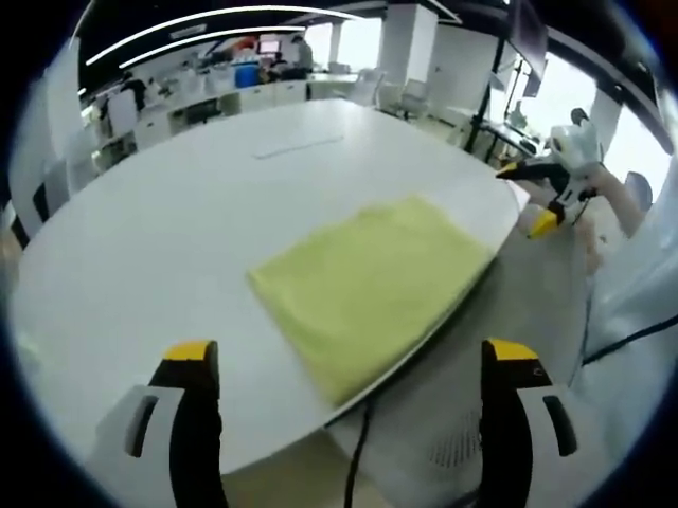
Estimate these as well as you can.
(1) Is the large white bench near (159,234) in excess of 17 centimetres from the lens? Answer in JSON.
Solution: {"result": true}
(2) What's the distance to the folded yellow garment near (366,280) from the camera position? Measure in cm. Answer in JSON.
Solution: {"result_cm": 31.1}
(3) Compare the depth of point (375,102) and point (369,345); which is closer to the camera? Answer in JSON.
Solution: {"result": "point (369,345)"}
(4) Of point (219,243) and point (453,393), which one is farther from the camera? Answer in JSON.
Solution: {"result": "point (219,243)"}
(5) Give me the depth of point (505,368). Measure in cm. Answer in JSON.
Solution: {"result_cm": 6.6}
